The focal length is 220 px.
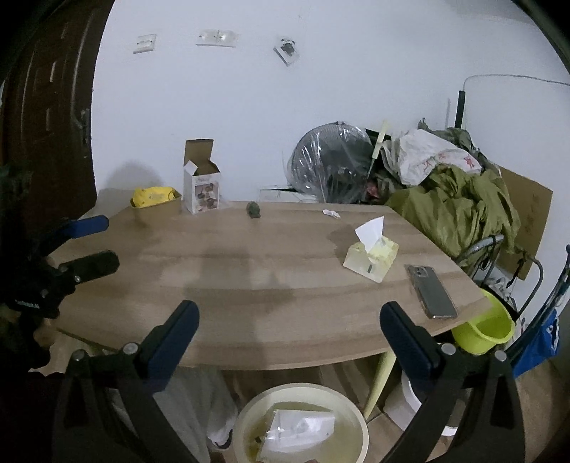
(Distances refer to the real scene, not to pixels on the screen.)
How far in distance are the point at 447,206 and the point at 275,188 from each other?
76.7 centimetres

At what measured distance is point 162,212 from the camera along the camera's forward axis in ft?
1.840

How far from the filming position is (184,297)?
0.340 metres

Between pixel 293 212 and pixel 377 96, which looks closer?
pixel 293 212

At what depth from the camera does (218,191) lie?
25.25 inches

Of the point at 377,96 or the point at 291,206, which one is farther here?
the point at 377,96

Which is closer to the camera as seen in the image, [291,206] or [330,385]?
[291,206]

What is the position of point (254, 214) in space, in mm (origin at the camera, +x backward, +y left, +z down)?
(-639, 100, -68)

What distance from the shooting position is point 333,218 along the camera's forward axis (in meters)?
0.690

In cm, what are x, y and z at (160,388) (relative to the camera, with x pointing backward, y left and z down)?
(-6.0, 5.0, 6.0)

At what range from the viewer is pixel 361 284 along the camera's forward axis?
0.414 meters

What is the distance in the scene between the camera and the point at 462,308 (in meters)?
0.338

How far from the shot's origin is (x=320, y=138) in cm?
87.7

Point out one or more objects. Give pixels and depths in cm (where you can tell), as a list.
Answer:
- wrapped fan [331, 163]: 88.3 cm
- wooden table [249, 271]: 42.5 cm
- tissue pack [370, 254]: 41.4 cm
- green bucket [484, 328]
- small crumpled white scrap [330, 212]: 71.4 cm
- yellow bag [154, 199]: 55.0 cm

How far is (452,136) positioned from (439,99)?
440 mm

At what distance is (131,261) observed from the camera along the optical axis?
1.285ft

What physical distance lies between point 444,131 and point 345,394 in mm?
1672

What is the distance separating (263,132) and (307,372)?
1125 mm
